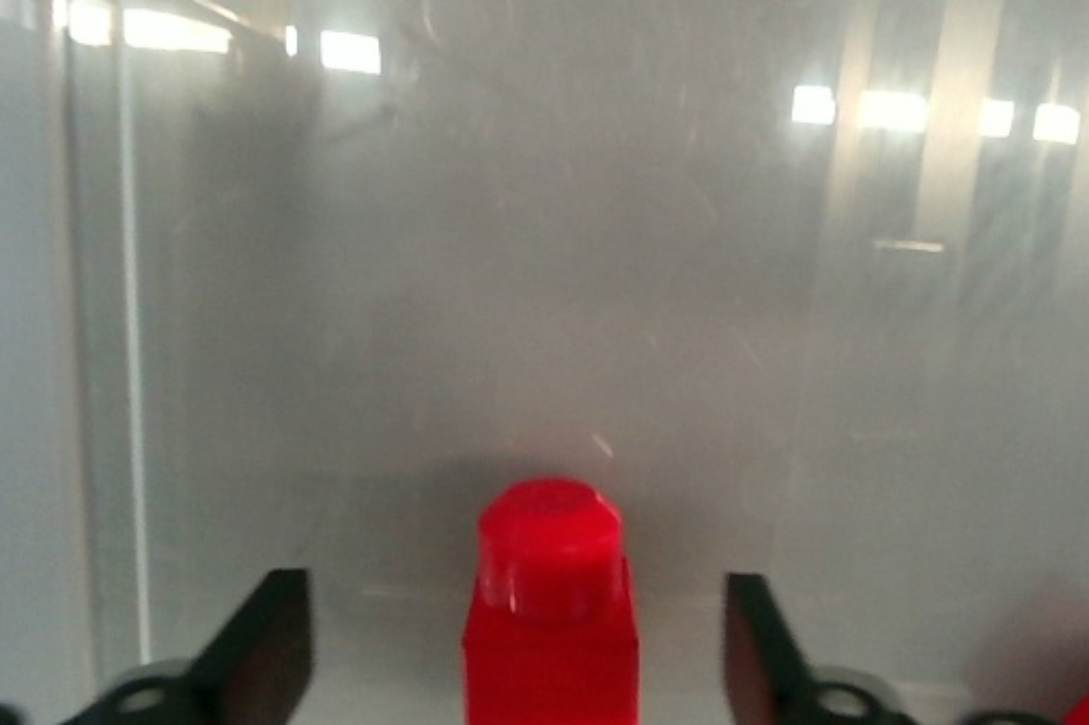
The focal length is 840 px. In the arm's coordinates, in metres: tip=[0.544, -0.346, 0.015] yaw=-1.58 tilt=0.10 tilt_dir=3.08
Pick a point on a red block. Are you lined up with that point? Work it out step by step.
Red block: at (552, 698)
Where the gripper would land: (516, 634)
Offset right in the image ≈ 0.007 m
Offset up in the image ≈ 0.001 m
Image right, in the arm's axes = (cos(yaw), sin(yaw)) = (cos(-1.58), sin(-1.58)) = (-0.009, -1.000)
Image up, in the arm's axes = (-sin(yaw), cos(yaw)) = (1.000, -0.009)
Move = offset right * image right + offset up * image up = 0.007 * (-0.009, -1.000) + 0.001 * (1.000, -0.009) = (0.001, -0.007) m
Goal = tip + move = (0.544, -0.346) + (0.001, -0.007) = (0.545, -0.353) m
Length of the move = sqrt(0.001^2 + (-0.007)^2) = 0.007 m
Lined up (within 0.02 m)? 0.007 < 0.02, so yes
